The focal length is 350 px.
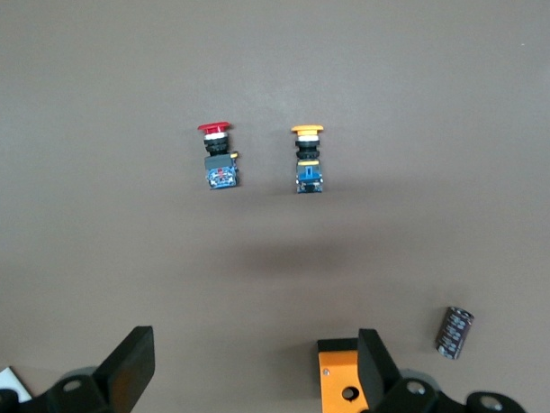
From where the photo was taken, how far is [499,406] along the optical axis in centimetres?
9.1

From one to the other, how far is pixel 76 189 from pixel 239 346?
308 millimetres

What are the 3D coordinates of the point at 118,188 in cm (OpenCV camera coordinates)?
(-20.6, -2.3, 46.1)

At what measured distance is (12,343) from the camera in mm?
509

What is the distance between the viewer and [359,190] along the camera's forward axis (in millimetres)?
446

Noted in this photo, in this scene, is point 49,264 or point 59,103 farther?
point 49,264

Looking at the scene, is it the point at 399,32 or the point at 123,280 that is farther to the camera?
the point at 123,280

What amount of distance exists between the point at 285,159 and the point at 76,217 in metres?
0.29

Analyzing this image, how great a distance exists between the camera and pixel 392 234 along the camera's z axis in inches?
17.88

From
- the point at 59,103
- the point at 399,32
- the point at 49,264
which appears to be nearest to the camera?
the point at 399,32

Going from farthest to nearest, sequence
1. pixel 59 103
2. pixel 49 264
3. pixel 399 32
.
pixel 49 264
pixel 59 103
pixel 399 32

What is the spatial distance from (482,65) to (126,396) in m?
0.48

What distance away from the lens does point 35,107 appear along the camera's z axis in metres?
0.45

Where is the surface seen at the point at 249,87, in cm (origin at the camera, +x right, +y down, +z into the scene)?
(-3.1, -14.7, 43.0)

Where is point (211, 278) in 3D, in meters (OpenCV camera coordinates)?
(-0.087, 0.098, 0.477)

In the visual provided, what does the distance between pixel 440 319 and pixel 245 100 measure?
0.39 metres

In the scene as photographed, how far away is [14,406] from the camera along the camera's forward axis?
0.339 ft

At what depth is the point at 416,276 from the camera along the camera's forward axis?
0.46 m

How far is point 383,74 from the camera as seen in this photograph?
420 millimetres

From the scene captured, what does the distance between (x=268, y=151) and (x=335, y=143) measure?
3.33 inches

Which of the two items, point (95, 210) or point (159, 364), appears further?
point (159, 364)

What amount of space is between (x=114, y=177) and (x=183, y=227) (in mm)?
110

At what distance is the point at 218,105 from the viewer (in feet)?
1.43
